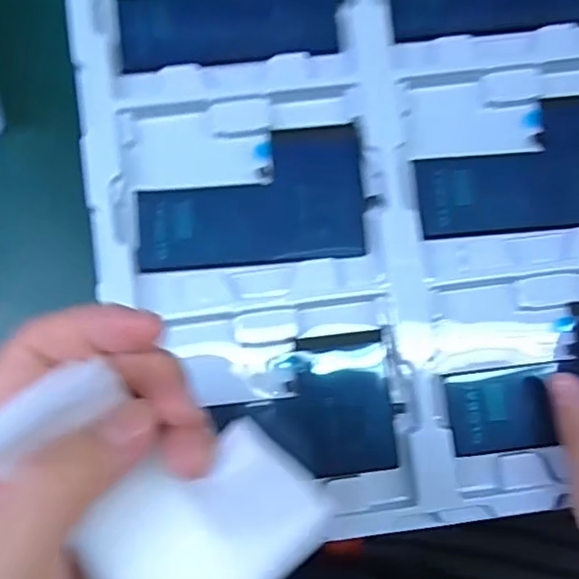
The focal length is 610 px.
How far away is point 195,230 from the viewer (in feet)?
0.974

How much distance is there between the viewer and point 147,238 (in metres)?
0.294

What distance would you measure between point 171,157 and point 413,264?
0.413 ft

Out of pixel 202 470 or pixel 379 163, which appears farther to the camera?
pixel 379 163

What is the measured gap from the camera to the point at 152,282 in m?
0.290

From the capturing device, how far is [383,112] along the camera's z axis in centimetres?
30.1

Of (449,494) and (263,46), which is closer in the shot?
(449,494)

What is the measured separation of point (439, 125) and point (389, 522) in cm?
19.1

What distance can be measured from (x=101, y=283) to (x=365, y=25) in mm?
177

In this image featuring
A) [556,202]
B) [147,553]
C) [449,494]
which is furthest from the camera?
[556,202]

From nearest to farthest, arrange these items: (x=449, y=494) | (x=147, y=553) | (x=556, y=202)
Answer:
(x=147, y=553)
(x=449, y=494)
(x=556, y=202)

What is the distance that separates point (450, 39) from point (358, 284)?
0.131m

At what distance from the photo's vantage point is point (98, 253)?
29.3 cm

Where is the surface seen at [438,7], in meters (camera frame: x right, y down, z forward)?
(0.074, -0.140, 0.313)

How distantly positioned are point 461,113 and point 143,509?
0.767 feet

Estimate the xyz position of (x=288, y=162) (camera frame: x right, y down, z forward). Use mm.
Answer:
(0, -61, 302)

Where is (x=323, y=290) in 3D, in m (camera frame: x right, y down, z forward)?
(0.016, 0.001, 0.291)

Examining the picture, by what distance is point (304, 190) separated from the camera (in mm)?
299

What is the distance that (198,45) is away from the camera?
312mm

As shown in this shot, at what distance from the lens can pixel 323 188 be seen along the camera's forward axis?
0.300 m

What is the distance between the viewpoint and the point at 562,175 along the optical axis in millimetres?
300

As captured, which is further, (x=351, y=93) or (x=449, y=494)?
(x=351, y=93)

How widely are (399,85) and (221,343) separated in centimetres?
15.1
